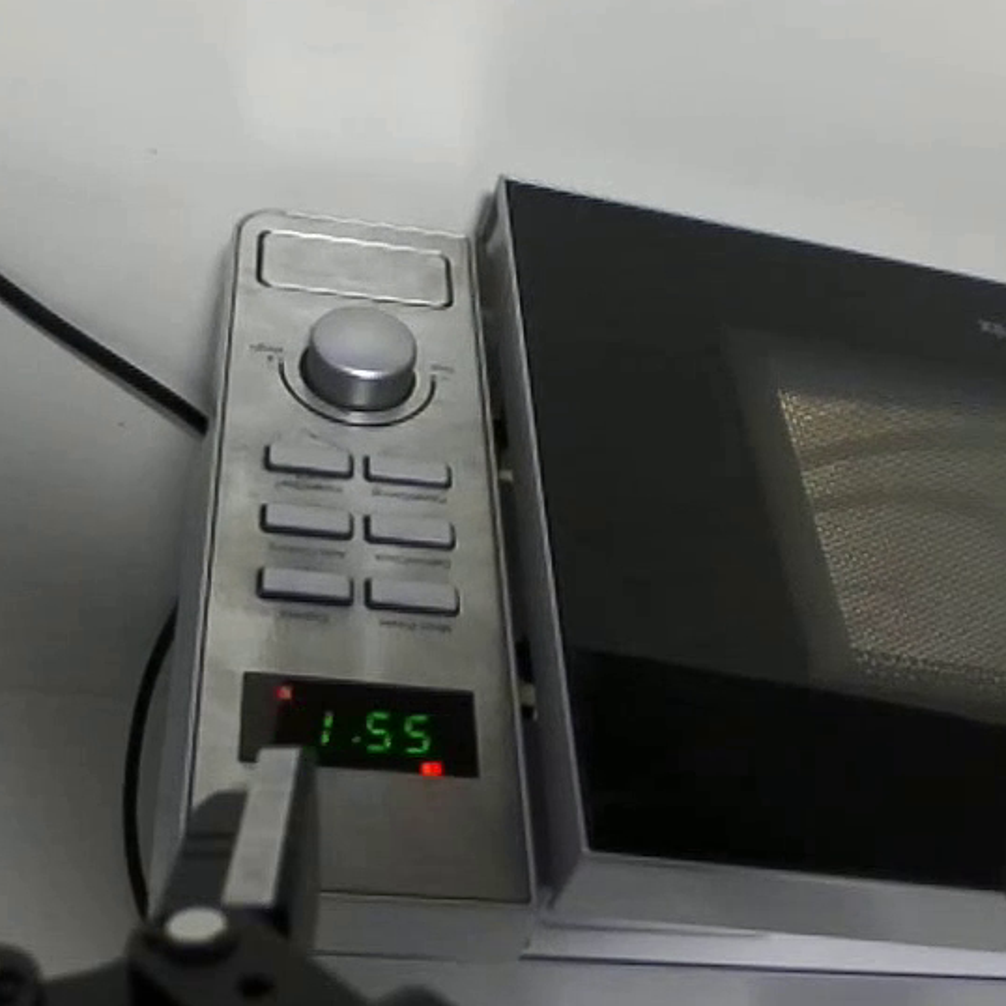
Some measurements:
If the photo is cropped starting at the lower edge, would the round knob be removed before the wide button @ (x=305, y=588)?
no
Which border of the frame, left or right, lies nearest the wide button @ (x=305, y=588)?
left
